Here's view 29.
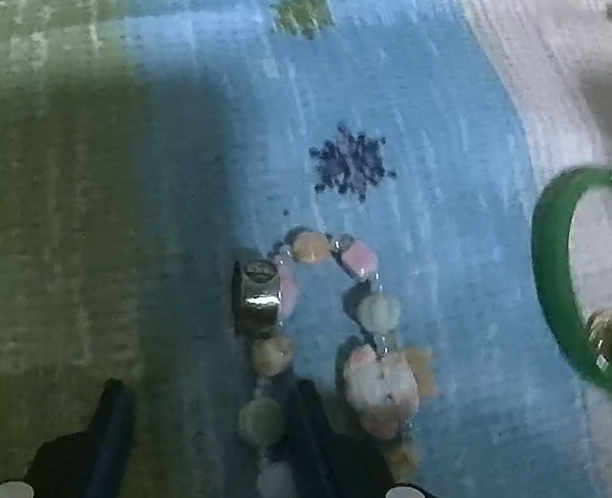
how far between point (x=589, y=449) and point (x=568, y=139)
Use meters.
0.095 meters
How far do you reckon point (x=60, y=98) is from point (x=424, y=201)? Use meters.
0.105 meters
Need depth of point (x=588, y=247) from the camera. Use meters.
0.148 meters
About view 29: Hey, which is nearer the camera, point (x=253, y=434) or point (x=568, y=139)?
point (x=253, y=434)
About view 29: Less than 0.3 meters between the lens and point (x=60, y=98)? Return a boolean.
true
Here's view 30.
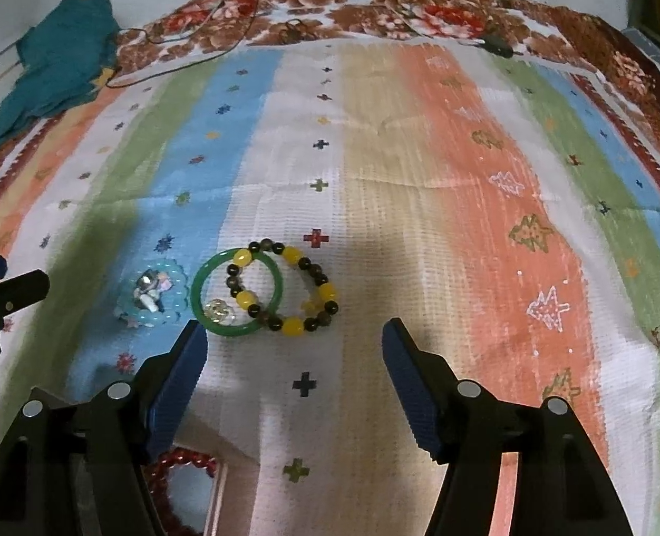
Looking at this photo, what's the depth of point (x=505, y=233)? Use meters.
0.248 meters
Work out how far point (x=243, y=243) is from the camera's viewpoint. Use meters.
0.258 meters
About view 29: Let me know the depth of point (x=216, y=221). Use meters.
0.131 meters
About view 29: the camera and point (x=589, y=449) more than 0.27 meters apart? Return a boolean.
false
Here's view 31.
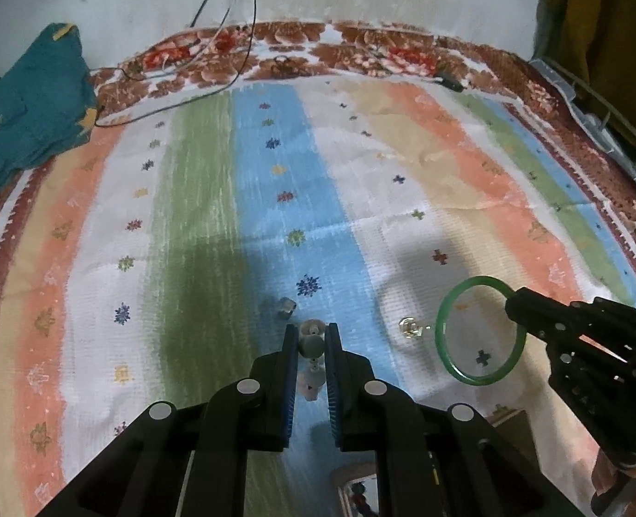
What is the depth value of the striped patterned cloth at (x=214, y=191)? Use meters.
0.320 meters
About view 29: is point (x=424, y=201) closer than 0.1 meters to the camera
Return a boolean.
false
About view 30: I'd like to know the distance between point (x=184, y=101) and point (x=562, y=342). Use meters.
0.552 meters
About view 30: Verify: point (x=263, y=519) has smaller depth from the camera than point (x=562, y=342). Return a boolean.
true
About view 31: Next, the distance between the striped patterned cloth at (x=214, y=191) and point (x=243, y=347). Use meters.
0.193 meters
